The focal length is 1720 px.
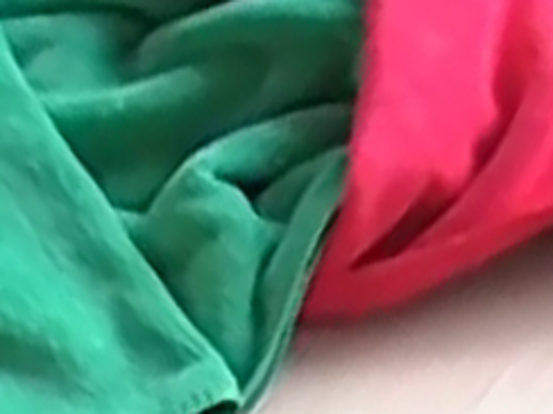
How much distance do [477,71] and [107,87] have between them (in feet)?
0.416

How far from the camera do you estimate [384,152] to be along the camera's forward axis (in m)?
0.545

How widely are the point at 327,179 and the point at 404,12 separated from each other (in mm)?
65

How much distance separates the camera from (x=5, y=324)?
54.1cm

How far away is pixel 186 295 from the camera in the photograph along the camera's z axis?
0.550 meters

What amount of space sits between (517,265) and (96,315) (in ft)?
0.462

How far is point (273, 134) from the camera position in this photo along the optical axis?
58.1 centimetres

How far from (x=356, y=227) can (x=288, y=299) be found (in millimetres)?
34

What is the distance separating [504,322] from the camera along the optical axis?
568mm

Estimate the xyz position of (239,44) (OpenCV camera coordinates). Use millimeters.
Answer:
(-13, -57, 605)

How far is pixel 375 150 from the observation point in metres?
0.545

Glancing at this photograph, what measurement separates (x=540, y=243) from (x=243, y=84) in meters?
0.117

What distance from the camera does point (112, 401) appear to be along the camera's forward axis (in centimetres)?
52.9

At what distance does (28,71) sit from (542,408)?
0.692ft

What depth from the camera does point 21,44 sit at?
62.1cm

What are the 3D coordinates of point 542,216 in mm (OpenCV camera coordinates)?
(88, 3, 565)

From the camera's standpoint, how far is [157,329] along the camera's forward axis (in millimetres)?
544

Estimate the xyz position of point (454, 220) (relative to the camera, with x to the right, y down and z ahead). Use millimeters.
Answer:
(58, 5, 563)
